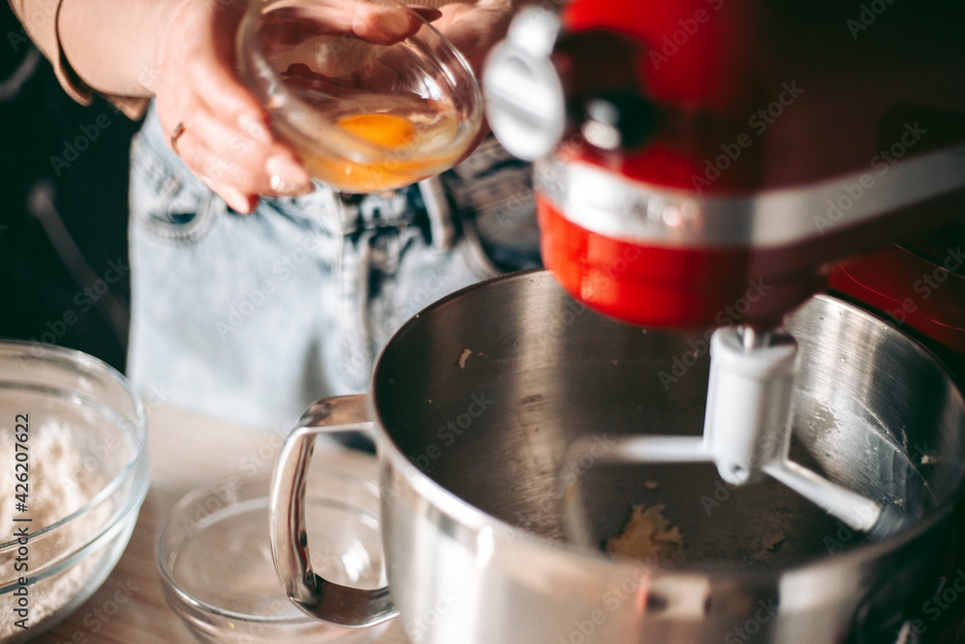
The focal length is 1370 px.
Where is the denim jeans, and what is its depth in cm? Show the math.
Position in the image: (301, 277)
Endpoints: (133, 321), (533, 219)
Span in pixels = √((533 − 133)² + (321 − 219)²) = 413 px
Real span ≈ 31.2 cm
Depth = focal length × real span ÷ span in pixels = 1370 × 31.2 ÷ 413 = 103.5 cm
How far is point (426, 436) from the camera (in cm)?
69.7
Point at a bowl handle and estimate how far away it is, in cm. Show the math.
Position in the image: (295, 529)
Endpoints: (309, 407), (326, 620)
Span in pixels = √((326 − 309)² + (620 − 407)²) = 214 px
Real span ≈ 10.2 cm
Depth = focal length × real span ÷ span in pixels = 1370 × 10.2 ÷ 214 = 65.3 cm
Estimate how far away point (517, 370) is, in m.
0.736
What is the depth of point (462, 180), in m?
0.940
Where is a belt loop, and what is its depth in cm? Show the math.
Position in the image: (438, 213)
Endpoints: (429, 178), (446, 249)
Span in pixels = √((446 − 429)² + (249 − 178)²) = 73 px
Real span ≈ 5.1 cm
Depth = focal length × real span ÷ span in pixels = 1370 × 5.1 ÷ 73 = 95.7 cm
